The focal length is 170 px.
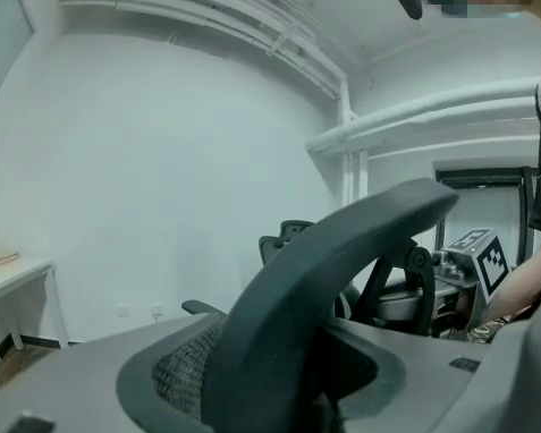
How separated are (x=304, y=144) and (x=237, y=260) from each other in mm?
1429

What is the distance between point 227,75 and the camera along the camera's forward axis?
134.3 cm

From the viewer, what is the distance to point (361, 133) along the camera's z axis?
1417mm

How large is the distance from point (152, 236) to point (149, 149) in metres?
0.62

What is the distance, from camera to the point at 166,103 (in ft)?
3.52

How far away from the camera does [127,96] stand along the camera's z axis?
905mm

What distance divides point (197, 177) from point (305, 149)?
1222 millimetres

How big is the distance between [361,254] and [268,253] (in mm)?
1001

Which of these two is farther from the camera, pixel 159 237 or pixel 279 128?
pixel 279 128

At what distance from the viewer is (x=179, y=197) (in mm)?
1150

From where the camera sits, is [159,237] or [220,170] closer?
[159,237]

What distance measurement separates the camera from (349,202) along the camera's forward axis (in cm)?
170.5

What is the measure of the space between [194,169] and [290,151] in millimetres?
994

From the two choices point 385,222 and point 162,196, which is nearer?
point 385,222

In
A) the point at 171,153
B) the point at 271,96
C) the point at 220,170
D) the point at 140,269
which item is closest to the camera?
the point at 140,269

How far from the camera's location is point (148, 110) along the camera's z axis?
100.1 cm

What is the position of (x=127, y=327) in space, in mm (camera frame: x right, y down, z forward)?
(-1053, 794, 872)

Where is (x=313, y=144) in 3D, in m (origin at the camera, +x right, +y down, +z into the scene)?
(0.475, -0.800, 1.814)

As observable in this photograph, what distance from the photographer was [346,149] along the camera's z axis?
67.37 inches

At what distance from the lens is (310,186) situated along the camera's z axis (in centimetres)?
188.6

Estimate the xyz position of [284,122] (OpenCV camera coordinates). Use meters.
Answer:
(0.145, -0.984, 1.695)

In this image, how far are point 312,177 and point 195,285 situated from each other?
5.261ft

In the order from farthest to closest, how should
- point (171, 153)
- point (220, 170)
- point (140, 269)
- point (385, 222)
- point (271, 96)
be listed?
point (271, 96), point (220, 170), point (171, 153), point (140, 269), point (385, 222)
